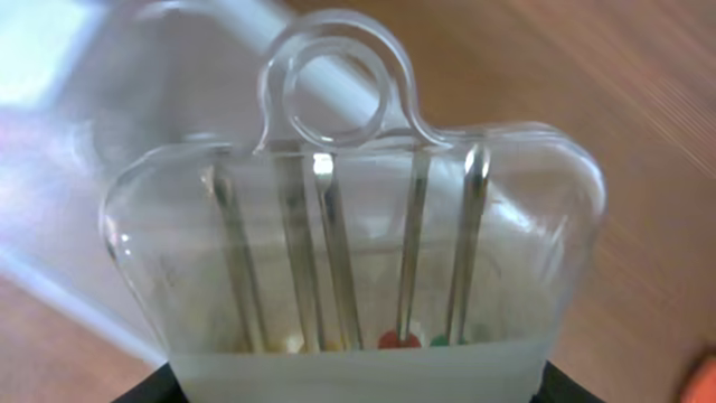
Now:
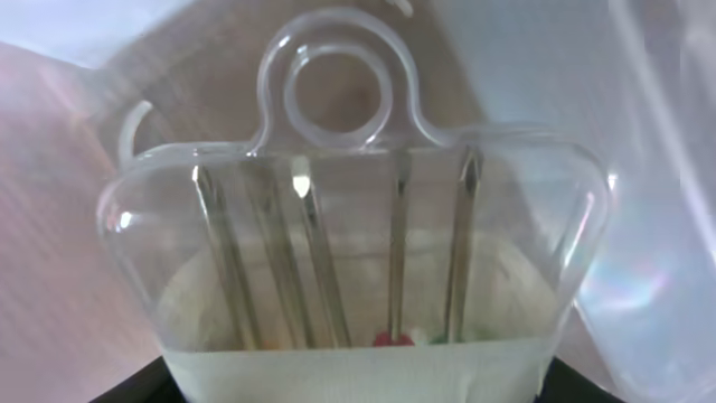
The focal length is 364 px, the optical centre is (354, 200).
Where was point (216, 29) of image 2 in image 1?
[100, 66]
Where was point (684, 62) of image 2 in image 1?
out of view
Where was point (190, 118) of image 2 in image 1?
[107, 121]
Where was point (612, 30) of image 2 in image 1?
out of view
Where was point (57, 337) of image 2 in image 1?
[88, 282]
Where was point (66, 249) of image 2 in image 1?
[72, 226]
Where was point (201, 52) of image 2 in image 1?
[97, 81]
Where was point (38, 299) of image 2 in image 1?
[69, 262]
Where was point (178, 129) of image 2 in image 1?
[103, 131]
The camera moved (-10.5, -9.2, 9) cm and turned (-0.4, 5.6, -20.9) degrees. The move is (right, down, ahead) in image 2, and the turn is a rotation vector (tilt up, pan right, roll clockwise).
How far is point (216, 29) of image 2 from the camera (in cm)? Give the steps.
Match in image 1: (100, 66)
Lens distortion: small
With the camera's turn undone = (100, 66) rotated by (0.4, -5.6, 20.9) degrees = (115, -41)
Disparity in x = 115 - 216 = -101 px
Pixels from centre = 115 - 354 = -239 px
Depth = (focal length * move right - pixels from centre * move ahead) / disparity = (364 * (-10.5) - (-239) * 9) / (-101) = (-3822 - (-2151)) / (-101) = -1671 / (-101) = 16.5 cm
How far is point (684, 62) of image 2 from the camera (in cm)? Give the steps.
Match in image 1: out of view, so can't triangulate
Depth: about 17.2 cm
